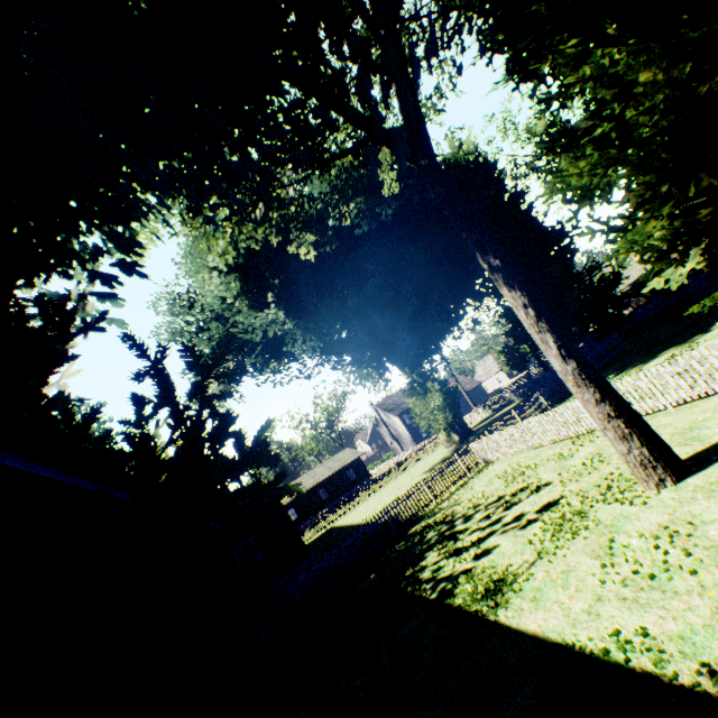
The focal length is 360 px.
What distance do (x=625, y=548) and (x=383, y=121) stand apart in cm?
786

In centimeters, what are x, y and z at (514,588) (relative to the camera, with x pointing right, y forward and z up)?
(309, 714, -456)

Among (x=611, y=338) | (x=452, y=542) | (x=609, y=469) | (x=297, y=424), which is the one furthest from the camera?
(x=297, y=424)

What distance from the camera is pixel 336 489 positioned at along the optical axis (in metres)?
52.4

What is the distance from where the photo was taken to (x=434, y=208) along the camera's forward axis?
27688mm

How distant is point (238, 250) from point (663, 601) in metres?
29.0

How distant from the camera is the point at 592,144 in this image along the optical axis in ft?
41.3

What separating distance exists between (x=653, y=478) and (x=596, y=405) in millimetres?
1724

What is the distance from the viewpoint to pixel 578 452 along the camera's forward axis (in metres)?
12.1

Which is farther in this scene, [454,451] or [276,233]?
[454,451]

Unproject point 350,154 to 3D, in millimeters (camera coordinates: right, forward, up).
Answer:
(-239, 10188, 5810)

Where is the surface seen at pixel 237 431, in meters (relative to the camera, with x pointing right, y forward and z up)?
(-1.23, 3.63, -0.73)

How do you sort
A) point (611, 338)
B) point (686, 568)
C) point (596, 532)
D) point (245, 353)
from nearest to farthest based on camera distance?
point (686, 568) < point (596, 532) < point (611, 338) < point (245, 353)

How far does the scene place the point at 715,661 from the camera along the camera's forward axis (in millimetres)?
3709

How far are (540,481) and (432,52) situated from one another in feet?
38.7

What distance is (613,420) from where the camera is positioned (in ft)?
24.8

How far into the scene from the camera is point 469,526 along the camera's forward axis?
11922 millimetres

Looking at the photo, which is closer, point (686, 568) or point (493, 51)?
point (686, 568)

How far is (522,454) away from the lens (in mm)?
16281

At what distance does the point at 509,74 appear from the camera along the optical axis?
42.5 ft

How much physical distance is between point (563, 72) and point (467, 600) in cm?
1494

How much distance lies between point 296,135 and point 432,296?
2554 cm

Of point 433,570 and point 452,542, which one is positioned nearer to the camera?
point 433,570
